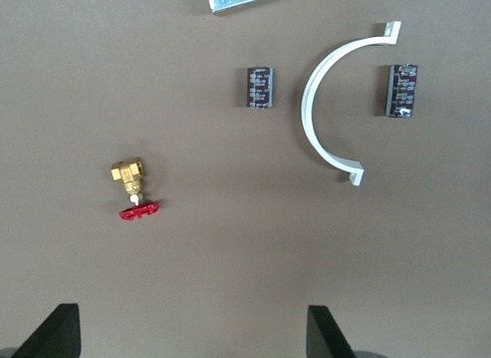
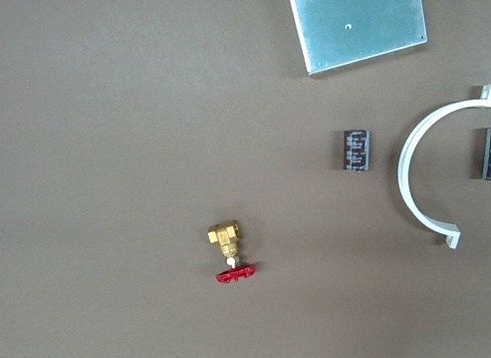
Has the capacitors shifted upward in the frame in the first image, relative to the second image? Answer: Yes.
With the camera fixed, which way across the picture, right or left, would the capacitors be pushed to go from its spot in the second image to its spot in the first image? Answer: Left.
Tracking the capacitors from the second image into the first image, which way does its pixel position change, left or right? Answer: Left.
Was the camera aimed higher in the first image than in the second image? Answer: No.
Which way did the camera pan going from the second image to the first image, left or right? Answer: Right.
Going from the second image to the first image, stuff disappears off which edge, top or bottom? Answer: Top.
